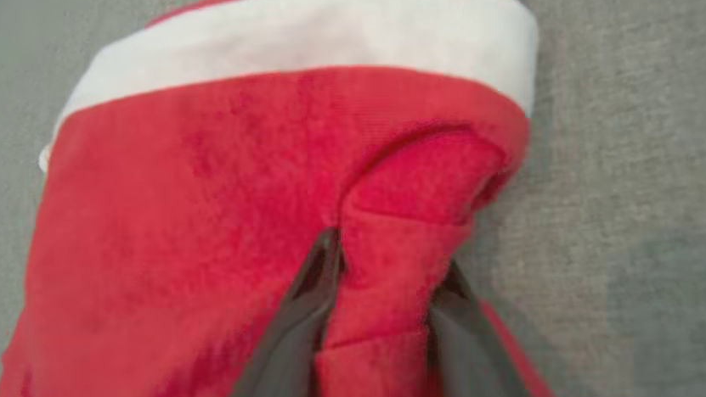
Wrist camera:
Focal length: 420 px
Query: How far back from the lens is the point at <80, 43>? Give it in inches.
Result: Roughly 8 in from the viewpoint.
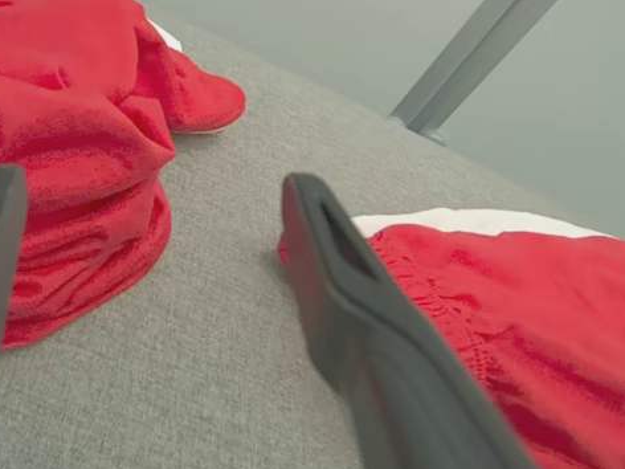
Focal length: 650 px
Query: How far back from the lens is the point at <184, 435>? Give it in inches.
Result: Roughly 8 in from the viewpoint.
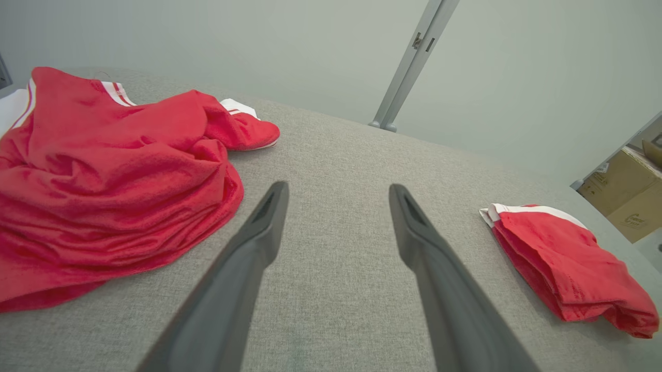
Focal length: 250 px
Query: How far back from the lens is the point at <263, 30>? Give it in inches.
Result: Roughly 20 in from the viewpoint.
